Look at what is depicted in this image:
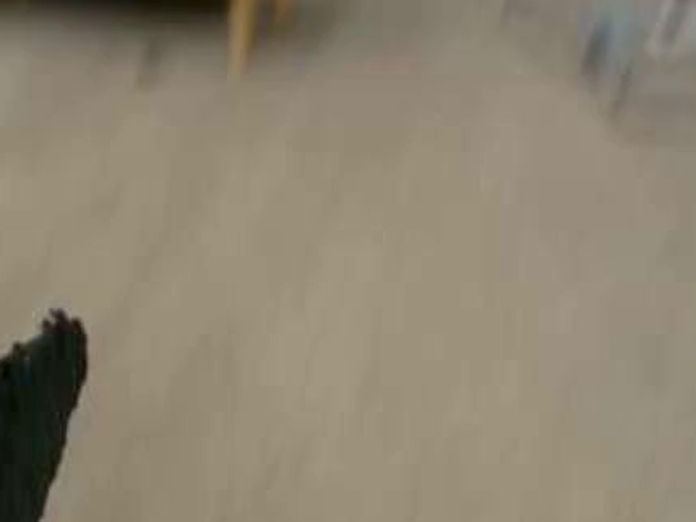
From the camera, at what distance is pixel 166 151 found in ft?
4.35

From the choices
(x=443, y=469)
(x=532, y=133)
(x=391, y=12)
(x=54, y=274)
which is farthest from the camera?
(x=391, y=12)

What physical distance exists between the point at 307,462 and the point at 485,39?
1.14m

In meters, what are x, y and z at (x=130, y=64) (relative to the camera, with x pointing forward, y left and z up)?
(1.641, 0.441, 0.299)

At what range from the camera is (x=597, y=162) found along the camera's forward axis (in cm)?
129.5

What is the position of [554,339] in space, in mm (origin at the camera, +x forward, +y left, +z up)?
(939, -246, -70)

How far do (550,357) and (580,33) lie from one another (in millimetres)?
1020

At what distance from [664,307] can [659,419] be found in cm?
19.0

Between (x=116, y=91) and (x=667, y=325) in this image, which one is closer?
(x=667, y=325)

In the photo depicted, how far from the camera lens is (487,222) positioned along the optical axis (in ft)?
3.77

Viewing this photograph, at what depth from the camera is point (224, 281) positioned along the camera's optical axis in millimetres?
1036

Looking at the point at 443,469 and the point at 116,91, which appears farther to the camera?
the point at 116,91

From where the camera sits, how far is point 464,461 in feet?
2.57

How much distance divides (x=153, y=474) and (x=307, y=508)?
0.519ft

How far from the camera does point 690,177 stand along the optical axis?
4.116 ft

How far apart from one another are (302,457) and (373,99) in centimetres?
80.5

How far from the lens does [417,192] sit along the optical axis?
1.22 m

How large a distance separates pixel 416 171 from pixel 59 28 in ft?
3.20

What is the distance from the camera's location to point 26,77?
62.77 inches

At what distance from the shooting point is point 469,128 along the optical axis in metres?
1.39

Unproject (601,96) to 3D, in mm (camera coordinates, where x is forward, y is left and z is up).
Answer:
(1508, -476, 230)

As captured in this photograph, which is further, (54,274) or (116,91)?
(116,91)

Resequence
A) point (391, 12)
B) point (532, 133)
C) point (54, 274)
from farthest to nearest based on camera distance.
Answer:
1. point (391, 12)
2. point (532, 133)
3. point (54, 274)
